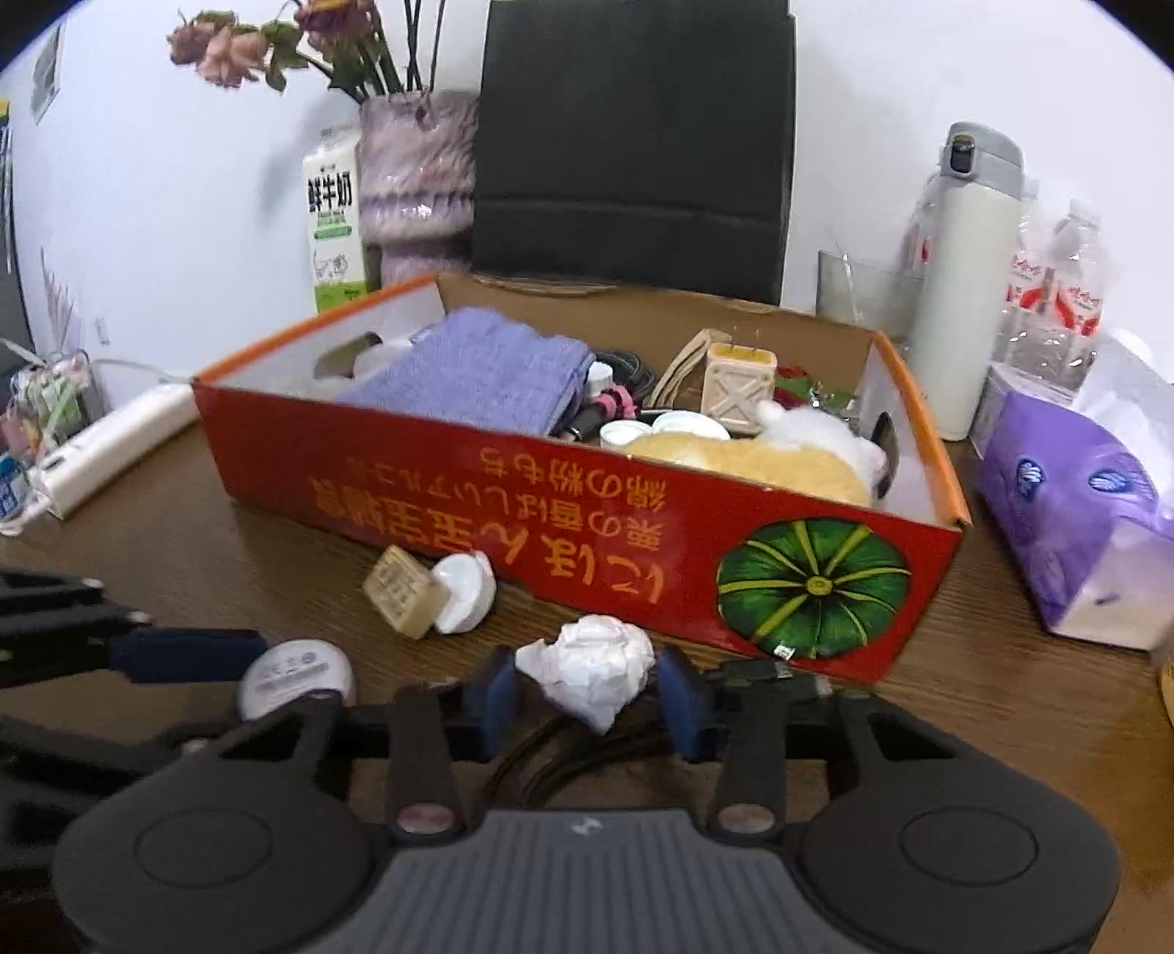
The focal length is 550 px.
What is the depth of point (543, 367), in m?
0.264
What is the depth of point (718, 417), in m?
0.290
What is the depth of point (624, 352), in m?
0.352
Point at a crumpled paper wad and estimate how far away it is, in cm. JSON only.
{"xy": [591, 660], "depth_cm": 13.5}
